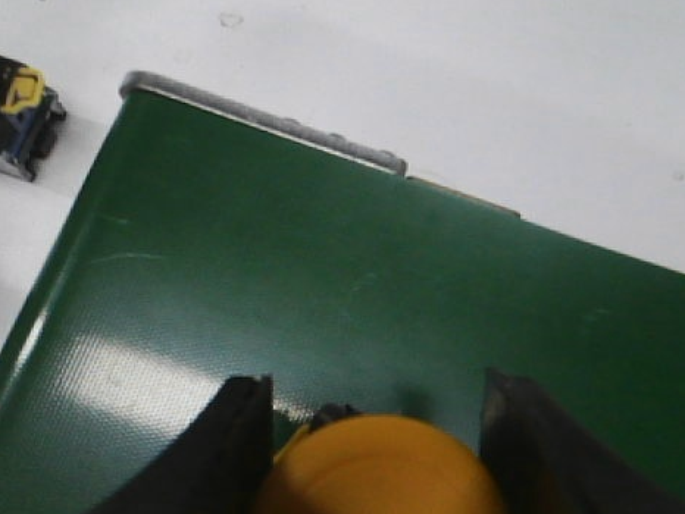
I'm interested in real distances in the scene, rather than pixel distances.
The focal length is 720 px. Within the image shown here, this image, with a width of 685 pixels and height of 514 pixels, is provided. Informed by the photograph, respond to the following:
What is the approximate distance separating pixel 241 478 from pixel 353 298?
0.083m

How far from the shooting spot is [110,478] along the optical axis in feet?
0.556

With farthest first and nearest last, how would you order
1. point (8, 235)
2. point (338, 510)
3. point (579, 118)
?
point (579, 118) → point (8, 235) → point (338, 510)

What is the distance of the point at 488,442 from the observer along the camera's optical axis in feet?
0.404

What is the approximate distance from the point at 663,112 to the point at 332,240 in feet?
0.540

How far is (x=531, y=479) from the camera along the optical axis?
0.099 meters

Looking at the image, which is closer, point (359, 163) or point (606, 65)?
point (359, 163)

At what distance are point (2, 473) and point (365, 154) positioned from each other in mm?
115

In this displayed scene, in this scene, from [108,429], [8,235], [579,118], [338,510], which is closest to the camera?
[338,510]

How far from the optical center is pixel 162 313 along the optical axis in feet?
0.590

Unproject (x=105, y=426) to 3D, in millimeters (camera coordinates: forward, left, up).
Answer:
(173, 56, -40)

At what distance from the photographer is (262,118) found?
193 mm

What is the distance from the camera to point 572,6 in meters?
0.288

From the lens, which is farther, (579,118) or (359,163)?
(579,118)

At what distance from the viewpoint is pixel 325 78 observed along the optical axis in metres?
0.275

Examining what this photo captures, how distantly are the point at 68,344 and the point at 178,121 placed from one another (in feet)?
0.207

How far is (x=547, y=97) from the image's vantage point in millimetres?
276

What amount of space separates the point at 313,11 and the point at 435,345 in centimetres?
16.1

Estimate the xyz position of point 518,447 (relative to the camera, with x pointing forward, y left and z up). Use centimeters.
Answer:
(10.6, -2.6, -2.8)

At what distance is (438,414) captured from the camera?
17.5 cm

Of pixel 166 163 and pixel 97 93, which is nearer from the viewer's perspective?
pixel 166 163

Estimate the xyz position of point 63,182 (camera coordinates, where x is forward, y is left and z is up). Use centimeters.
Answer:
(25.8, 9.7, 2.6)

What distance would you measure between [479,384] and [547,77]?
151 millimetres
